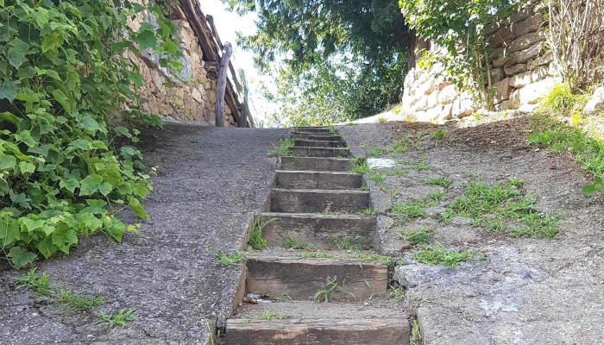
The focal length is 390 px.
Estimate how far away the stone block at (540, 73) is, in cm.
394.1
